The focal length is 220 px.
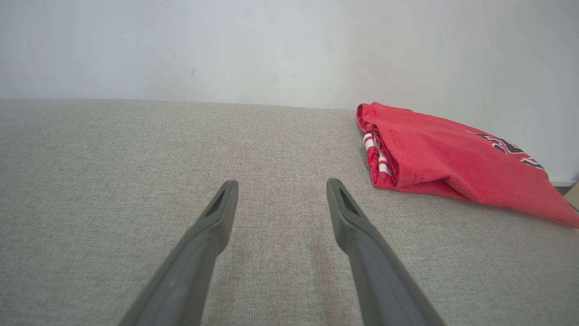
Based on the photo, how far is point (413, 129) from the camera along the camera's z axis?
244 mm

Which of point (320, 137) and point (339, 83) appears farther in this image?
point (339, 83)

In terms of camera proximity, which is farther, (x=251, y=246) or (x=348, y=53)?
(x=348, y=53)

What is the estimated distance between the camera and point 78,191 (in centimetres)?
16.4

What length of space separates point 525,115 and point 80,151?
36.21 inches

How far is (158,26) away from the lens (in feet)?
1.400

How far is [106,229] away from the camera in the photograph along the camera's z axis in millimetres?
142

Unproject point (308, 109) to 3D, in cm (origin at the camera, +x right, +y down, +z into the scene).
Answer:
(3.0, -11.0, 35.0)

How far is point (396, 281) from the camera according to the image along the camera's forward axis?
0.063m

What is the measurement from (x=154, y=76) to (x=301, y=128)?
40.4 centimetres

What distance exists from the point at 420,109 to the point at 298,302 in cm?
59.3

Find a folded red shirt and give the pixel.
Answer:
(453, 158)

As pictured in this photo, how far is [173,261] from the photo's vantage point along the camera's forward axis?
0.215 feet

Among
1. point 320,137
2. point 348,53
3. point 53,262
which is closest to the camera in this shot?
point 53,262

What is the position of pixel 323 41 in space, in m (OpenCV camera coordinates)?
(0.072, -0.285, 0.457)

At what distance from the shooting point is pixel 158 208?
15.8 centimetres

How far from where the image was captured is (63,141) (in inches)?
8.36

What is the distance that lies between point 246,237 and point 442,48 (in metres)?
0.583
